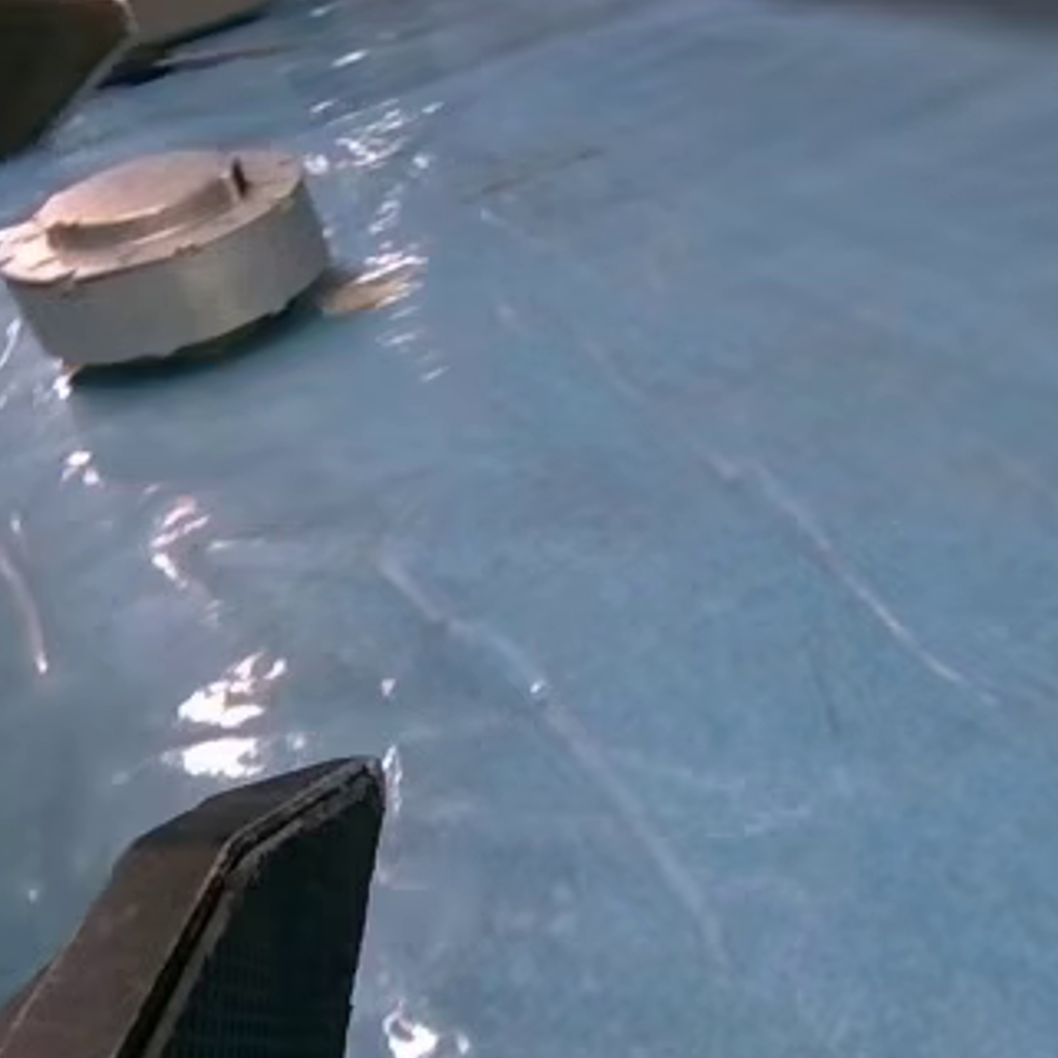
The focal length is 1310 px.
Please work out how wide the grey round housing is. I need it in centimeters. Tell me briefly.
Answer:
The width across the grey round housing works out to 9.1 cm.
